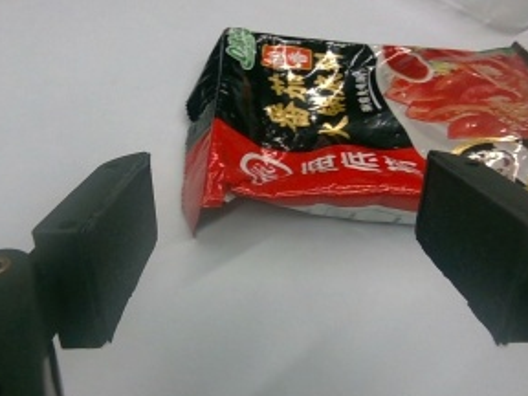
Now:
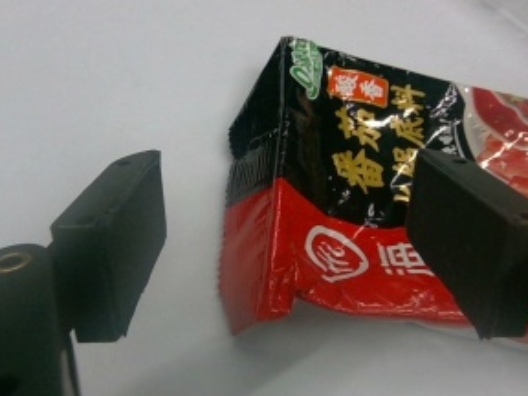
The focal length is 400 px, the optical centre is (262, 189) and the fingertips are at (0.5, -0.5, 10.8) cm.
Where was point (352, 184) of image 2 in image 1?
[283, 125]
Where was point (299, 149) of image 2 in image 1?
[235, 103]
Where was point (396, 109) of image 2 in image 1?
[320, 70]
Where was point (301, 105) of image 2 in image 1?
[237, 73]
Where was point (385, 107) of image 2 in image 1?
[310, 69]
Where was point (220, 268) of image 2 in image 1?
[183, 194]
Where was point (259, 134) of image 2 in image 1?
[205, 99]
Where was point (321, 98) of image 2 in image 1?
[256, 68]
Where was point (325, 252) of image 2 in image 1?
[258, 169]
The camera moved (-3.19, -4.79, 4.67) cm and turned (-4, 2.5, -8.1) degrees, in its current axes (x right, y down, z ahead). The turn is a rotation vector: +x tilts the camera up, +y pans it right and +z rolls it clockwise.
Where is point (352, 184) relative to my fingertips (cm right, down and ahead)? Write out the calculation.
Match in image 1: (283, 125)
Lens distortion: small
Corrected for the turn = (283, 125) rotated by (4, -2.5, 8.1) degrees = (277, 99)
Parallax in y = 99 - 184 = -85 px
Pixels from centre = 99 - 189 = -90 px
Depth = (focal length × move down - pixels from centre × move ahead) / parallax = (400 × (-4.79) - (-90) × 4.67) / (-85) = (-1916 - (-420.3)) / (-85) = -1495.7 / (-85) = 17.6 cm
Right of the camera = (x - centre x) × depth / focal length = (352 - 262) × 17.6 / 400 = 4.0 cm
Down from the camera = (y - centre y) × depth / focal length = (184 - 189) × 17.6 / 400 = -0.2 cm
From the fingertips = (right, down, depth) - fingertips = (4.0, -0.2, 17.6) - (0.5, -0.5, 10.8) = (3.5, 0.3, 6.8) cm
Between the fingers? no
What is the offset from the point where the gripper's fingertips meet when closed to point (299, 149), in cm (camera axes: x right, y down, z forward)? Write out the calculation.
Match in image 1: (235, 103)
Lens distortion: small
Corrected for the turn = (235, 103) rotated by (4, -2.5, 8.1) degrees = (231, 69)
Parallax in y = 69 - 149 = -80 px
Pixels from centre = 69 - 189 = -120 px
Depth = (focal length × move down - pixels from centre × move ahead) / parallax = (400 × (-4.79) - (-120) × 4.67) / (-80) = (-1916 - (-560.4)) / (-80) = -1355.6 / (-80) = 16.9 cm
Right of the camera = (x - centre x) × depth / focal length = (299 - 262) × 16.9 / 400 = 1.6 cm
Down from the camera = (y - centre y) × depth / focal length = (149 - 189) × 16.9 / 400 = -1.7 cm
From the fingertips = (right, down, depth) - fingertips = (1.6, -1.7, 16.9) - (0.5, -0.5, 10.8) = (1.1, -1.2, 6.1) cm
Between the fingers? no
